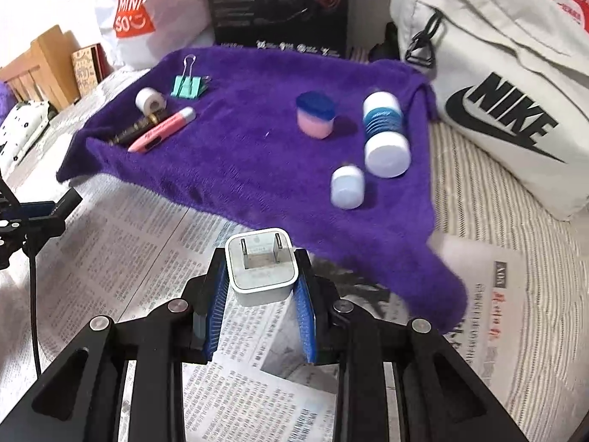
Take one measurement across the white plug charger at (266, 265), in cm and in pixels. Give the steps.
Real size ~ 2.7 cm
Edge pixels: (228, 273), (295, 260)
Apparent size = sqrt((295 - 228)**2 + (273 - 260)**2) = 68 px
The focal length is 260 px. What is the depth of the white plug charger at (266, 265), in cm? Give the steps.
Depth = focal length * real size / apparent size = 260 * 2.7 / 68 = 10.3 cm
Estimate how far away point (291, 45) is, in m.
0.336
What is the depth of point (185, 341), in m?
0.067
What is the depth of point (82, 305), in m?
0.152
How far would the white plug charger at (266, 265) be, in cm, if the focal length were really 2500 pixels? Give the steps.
Depth = focal length * real size / apparent size = 2500 * 2.7 / 68 = 99.3 cm
